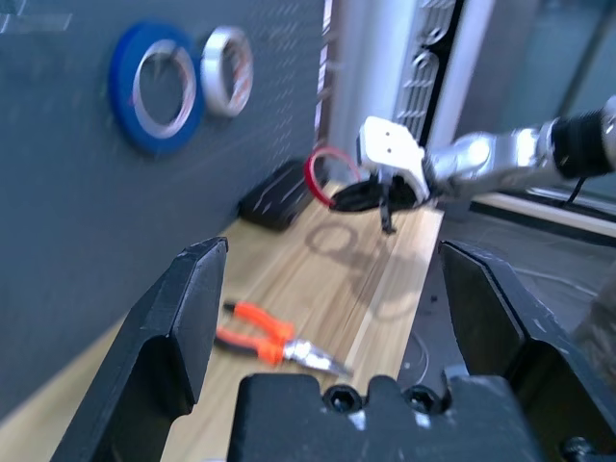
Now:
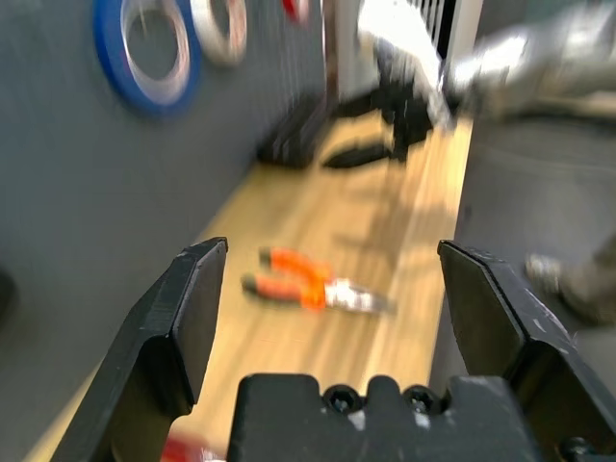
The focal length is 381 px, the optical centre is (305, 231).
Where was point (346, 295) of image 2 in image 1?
[305, 355]
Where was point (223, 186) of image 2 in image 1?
[199, 232]
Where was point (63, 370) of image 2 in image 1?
out of view
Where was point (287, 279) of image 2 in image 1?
[247, 334]
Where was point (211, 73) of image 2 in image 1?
[210, 123]
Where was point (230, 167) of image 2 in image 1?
[209, 216]
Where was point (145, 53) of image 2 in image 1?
[153, 93]
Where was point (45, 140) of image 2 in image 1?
[35, 149]
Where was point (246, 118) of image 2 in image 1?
[234, 173]
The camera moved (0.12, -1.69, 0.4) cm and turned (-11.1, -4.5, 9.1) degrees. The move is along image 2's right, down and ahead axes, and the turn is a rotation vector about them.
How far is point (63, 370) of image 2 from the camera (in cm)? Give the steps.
In image 1: out of view, so can't triangulate
Depth ≈ 32.2 cm
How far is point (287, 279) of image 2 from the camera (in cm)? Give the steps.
In image 1: (247, 334)
Lens distortion: small
Without the rotation = (247, 334) rotated by (11.1, 4.5, -9.1) degrees = (289, 263)
Disparity in y = 263 - 279 = -16 px
Pixels from centre = 263 - 231 = 32 px
Depth = (focal length × move down - pixels from centre × move ahead) / disparity = (381 × (-1.69) - 32 × 0.4) / (-16) = (-643.89 - 12.8) / (-16) = -656.69 / (-16) = 41.0 cm
